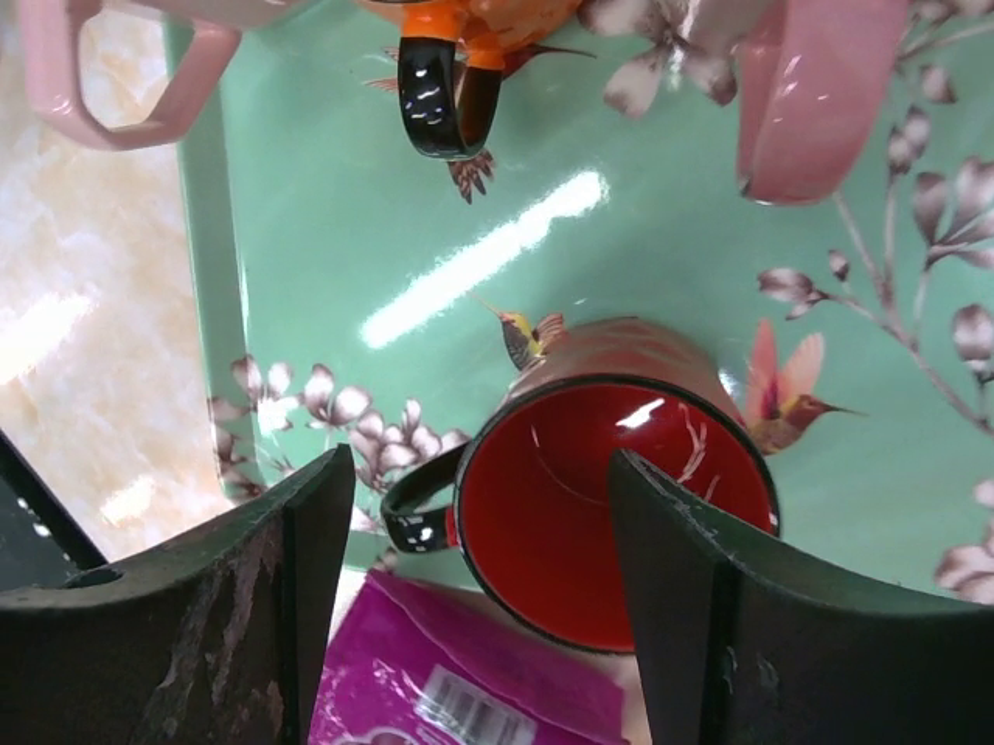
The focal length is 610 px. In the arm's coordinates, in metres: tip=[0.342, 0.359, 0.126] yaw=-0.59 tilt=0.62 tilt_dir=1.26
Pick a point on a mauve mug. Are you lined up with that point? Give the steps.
Mauve mug: at (56, 107)
Going straight down, the gripper lands at: (494, 435)
Offset right in the image ≈ -0.112 m
Offset up in the image ≈ 0.084 m
Image right, in the arm's axes = (cos(yaw), sin(yaw)) = (cos(-0.59), sin(-0.59)) = (0.831, -0.556)
Image up, in the arm's axes = (-sin(yaw), cos(yaw)) = (0.556, 0.831)
Move = offset right × image right + offset up × image up = -0.112 × (0.831, -0.556) + 0.084 × (0.556, 0.831) = (-0.046, 0.132) m
Target = tip + move = (0.342, 0.359) + (-0.046, 0.132) = (0.296, 0.491) m
Length of the move = √((-0.046)² + 0.132²) = 0.140 m
Lined up (within 0.02 m)? 0.140 ≥ 0.02, so no
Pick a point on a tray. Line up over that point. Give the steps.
Tray: at (344, 249)
Going straight down, the gripper lands at: (494, 435)
Offset right in the image ≈ -0.081 m
Offset up in the image ≈ 0.042 m
Image right, in the arm's axes = (cos(yaw), sin(yaw)) = (cos(-0.59), sin(-0.59)) = (0.831, -0.556)
Image up, in the arm's axes = (-sin(yaw), cos(yaw)) = (0.556, 0.831)
Move = offset right × image right + offset up × image up = -0.081 × (0.831, -0.556) + 0.042 × (0.556, 0.831) = (-0.044, 0.080) m
Target = tip + move = (0.342, 0.359) + (-0.044, 0.080) = (0.298, 0.439) m
Length of the move = √((-0.044)² + 0.080²) = 0.091 m
Already lined up (within 0.02 m)? 0.091 ≥ 0.02, so no
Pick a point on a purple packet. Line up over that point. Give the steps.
Purple packet: at (423, 671)
Going straight down, the gripper lands at: (494, 435)
Offset right in the image ≈ -0.036 m
Offset up in the image ≈ -0.119 m
Image right, in the arm's axes = (cos(yaw), sin(yaw)) = (cos(-0.59), sin(-0.59)) = (0.831, -0.556)
Image up, in the arm's axes = (-sin(yaw), cos(yaw)) = (0.556, 0.831)
Move = offset right × image right + offset up × image up = -0.036 × (0.831, -0.556) + (-0.119) × (0.556, 0.831) = (-0.096, -0.079) m
Target = tip + move = (0.342, 0.359) + (-0.096, -0.079) = (0.246, 0.280) m
Length of the move = √((-0.096)² + (-0.079)²) = 0.124 m
Already lined up (within 0.02 m)? 0.124 ≥ 0.02, so no
